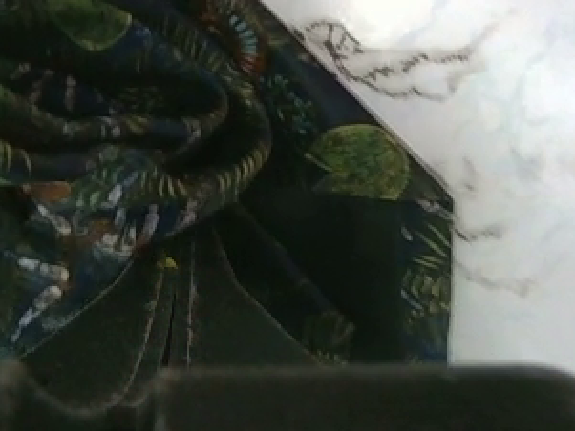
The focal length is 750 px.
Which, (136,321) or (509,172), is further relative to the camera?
(509,172)

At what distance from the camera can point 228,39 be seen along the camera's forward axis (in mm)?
131

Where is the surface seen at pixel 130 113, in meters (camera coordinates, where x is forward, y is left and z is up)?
(0.116, 0.025, 0.016)

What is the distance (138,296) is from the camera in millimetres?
104

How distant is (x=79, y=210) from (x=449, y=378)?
0.261 ft

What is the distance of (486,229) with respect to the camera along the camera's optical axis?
0.444ft

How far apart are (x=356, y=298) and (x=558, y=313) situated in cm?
3.5

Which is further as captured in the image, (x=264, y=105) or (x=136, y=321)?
(x=264, y=105)

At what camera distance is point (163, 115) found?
117mm

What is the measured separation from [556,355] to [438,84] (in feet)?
0.18

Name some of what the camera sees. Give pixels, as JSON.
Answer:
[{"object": "tie", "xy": [2, 58]}]

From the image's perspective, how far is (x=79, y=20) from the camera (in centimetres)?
11.2

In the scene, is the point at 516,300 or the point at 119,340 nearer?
the point at 119,340

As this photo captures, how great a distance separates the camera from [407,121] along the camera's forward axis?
0.13 meters

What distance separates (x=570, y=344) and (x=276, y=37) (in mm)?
75

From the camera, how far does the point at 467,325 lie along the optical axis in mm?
145

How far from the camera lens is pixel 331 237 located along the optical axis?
0.14m

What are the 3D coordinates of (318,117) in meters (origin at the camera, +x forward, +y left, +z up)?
(0.132, -0.005, 0.017)
